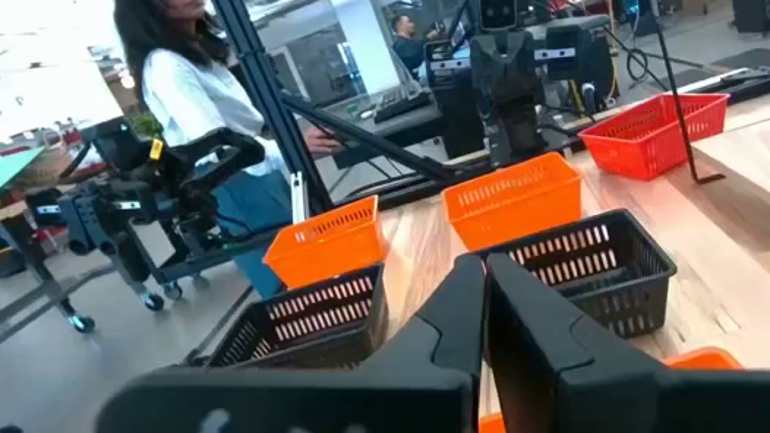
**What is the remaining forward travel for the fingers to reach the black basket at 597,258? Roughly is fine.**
11 in

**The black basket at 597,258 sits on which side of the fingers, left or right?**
right

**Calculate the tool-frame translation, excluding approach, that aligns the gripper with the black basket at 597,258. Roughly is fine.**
right: 5 in; down: 6 in

